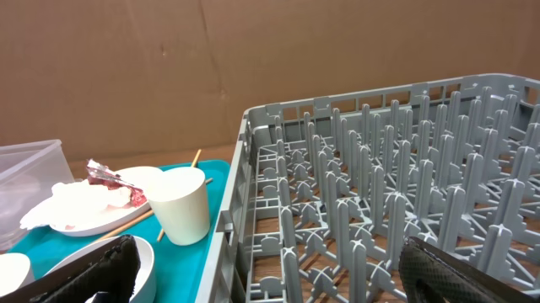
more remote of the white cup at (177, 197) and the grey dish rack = grey dish rack
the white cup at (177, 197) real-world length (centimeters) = 10.1
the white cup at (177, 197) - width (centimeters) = 6.3
